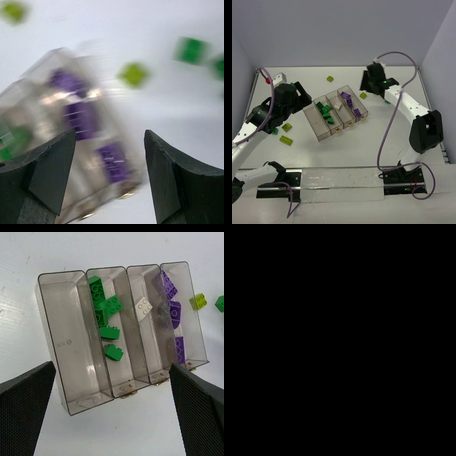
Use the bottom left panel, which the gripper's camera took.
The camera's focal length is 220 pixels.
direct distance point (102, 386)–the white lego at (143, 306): 7.3 inches.
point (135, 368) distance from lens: 17.6 inches.
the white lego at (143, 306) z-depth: 17.8 inches.
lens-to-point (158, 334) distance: 18.9 inches.
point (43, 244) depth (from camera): 15.4 inches.
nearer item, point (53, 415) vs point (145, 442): Point (53, 415).
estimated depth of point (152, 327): 19.2 inches.
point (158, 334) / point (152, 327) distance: 0.9 inches.
